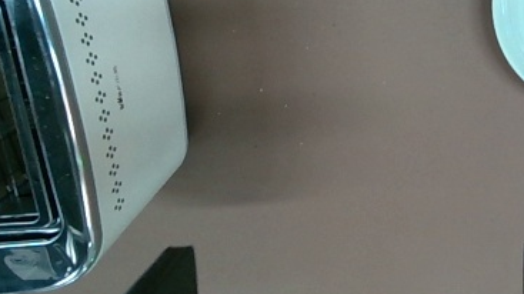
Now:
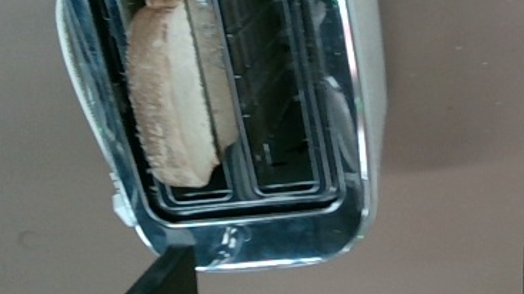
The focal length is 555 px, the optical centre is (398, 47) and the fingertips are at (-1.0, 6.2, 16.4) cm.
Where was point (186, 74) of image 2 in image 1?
out of view
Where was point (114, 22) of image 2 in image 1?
out of view
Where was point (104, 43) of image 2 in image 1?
out of view
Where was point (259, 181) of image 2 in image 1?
out of view
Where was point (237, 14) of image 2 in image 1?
out of view
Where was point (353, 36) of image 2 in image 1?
[69, 82]
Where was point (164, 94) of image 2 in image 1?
out of view
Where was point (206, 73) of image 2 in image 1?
out of view
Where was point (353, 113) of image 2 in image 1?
[67, 151]
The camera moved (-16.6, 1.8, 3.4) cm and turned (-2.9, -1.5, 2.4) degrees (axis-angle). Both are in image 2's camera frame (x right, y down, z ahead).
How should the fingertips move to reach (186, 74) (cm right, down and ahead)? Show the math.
In image 1: out of view, so can't triangulate
Depth ≈ 27.7 cm
Right of the camera = (x - centre x) · depth / focal length = (186 - 398) · 27.7 / 555 = -10.6 cm
Down from the camera = (y - centre y) · depth / focal length = (74 - 47) · 27.7 / 555 = 1.3 cm
From the fingertips = (right, down, depth) - fingertips = (-10.6, 1.3, 27.7) - (-1.0, 6.2, 16.4) = (-9.6, -4.9, 11.3) cm
Between the fingers? no
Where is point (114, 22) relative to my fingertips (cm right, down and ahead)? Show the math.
In image 1: out of view, so can't triangulate
Depth ≈ 29.4 cm
Right of the camera ≈ -15.2 cm
Down from the camera ≈ -1.4 cm
From the fingertips = (right, down, depth) - fingertips = (-15.2, -1.4, 29.4) - (-1.0, 6.2, 16.4) = (-14.2, -7.6, 13.0) cm
Between the fingers? no
